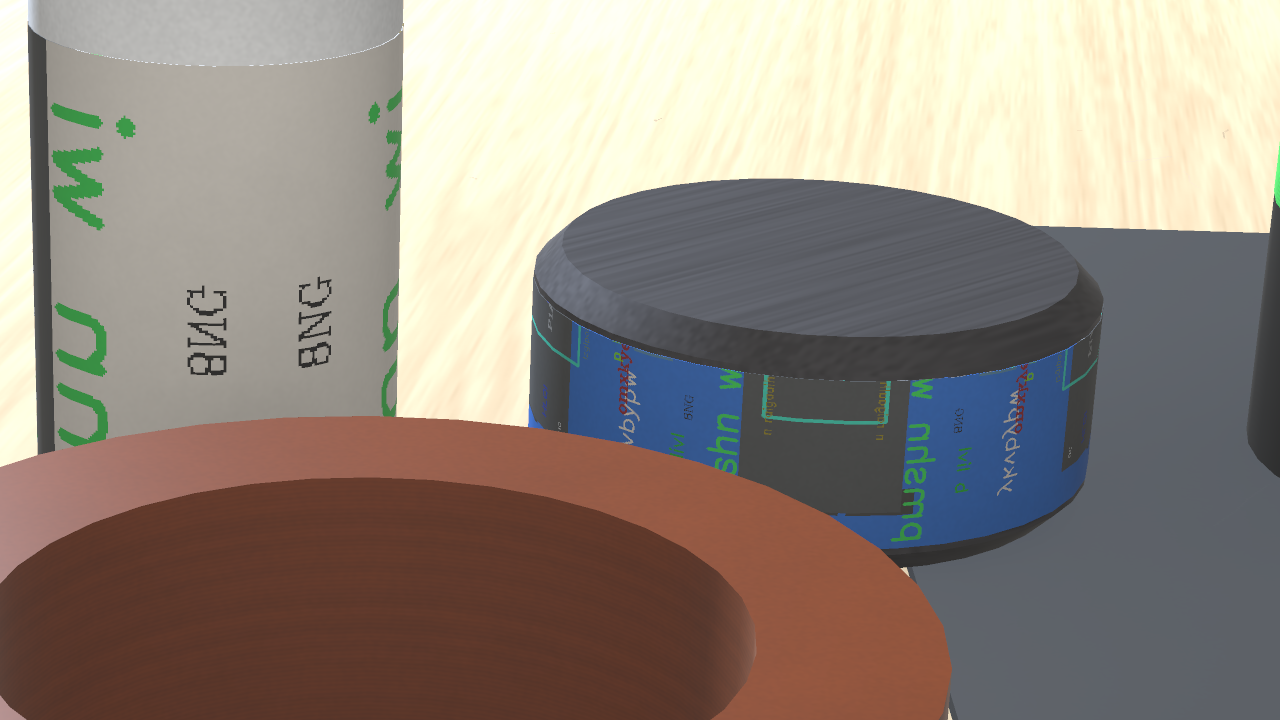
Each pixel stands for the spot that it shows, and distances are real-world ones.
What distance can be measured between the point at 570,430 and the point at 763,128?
231mm

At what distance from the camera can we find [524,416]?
1.615 feet

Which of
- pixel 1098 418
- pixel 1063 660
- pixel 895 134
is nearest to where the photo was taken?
pixel 1063 660

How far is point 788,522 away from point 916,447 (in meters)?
0.097

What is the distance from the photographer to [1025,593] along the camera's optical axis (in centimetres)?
42.9

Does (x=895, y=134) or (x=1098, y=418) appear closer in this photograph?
(x=1098, y=418)

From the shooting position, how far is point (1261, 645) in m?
0.416

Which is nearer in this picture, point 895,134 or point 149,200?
point 149,200

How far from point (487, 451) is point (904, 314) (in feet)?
0.338

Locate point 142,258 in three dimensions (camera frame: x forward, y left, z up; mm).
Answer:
(360, 58, 12)

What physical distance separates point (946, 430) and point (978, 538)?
0.062 ft

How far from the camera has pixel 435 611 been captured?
34.2 cm

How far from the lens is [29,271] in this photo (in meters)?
0.550

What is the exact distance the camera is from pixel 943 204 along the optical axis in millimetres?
484

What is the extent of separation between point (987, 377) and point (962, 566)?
0.029 meters

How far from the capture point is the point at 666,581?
326mm

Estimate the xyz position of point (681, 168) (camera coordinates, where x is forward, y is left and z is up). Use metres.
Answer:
(0.631, -0.009, 0.039)

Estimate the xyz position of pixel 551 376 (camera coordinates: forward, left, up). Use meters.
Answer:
(0.447, 0.013, -0.002)

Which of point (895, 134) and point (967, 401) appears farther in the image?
point (895, 134)

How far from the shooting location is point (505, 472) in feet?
1.116

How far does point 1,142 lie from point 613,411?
0.237 meters

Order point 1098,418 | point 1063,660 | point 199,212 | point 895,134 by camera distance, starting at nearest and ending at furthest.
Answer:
point 199,212, point 1063,660, point 1098,418, point 895,134

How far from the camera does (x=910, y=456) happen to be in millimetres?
425
